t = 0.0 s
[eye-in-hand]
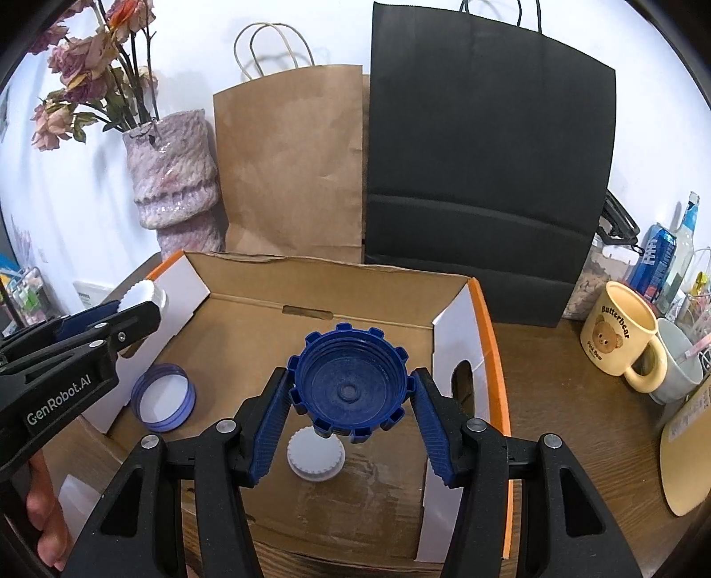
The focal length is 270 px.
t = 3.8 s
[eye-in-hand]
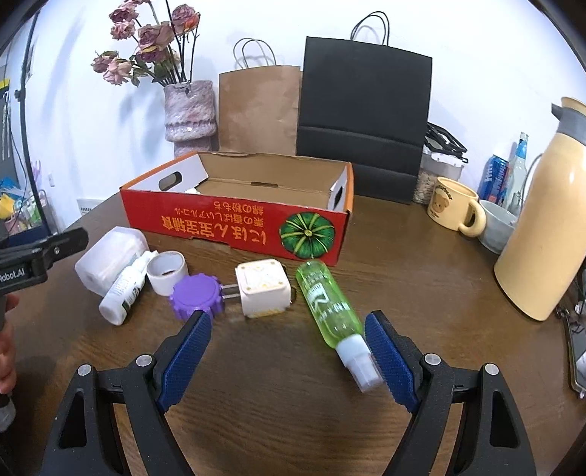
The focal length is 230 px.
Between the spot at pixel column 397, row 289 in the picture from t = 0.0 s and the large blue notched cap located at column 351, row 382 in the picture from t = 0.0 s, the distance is 152 mm.
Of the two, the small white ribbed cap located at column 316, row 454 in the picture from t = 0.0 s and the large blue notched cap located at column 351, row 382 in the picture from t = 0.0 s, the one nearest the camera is the large blue notched cap.
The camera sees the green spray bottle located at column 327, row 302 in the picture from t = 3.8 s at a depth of 176 mm.
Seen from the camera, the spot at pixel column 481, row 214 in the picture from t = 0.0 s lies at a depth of 226 mm.
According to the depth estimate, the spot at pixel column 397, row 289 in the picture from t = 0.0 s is 253 mm from the camera.
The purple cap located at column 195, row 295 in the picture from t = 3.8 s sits 189 mm from the camera.
